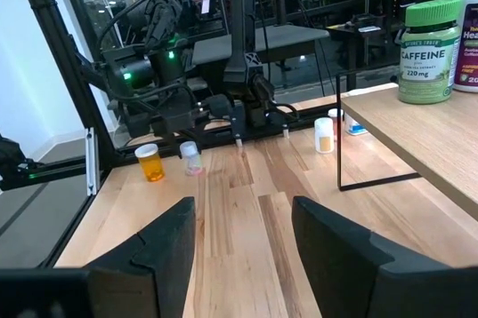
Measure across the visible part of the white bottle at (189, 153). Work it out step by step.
True size ≈ 7.0 cm
Opposite edges: (187, 141), (195, 174)
Size in the image = √((195 − 187)² + (174 − 141)²) = 34 px
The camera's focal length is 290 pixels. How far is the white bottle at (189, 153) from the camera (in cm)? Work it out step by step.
Distance from the camera = focal length × true size / size in the image = 290 × 7.0 / 34 = 59.7 cm
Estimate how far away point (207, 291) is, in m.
0.338
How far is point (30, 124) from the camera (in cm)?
290.5
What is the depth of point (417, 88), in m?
0.308
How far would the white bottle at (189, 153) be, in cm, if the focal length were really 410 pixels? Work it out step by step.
Distance from the camera = focal length × true size / size in the image = 410 × 7.0 / 34 = 84.4 cm
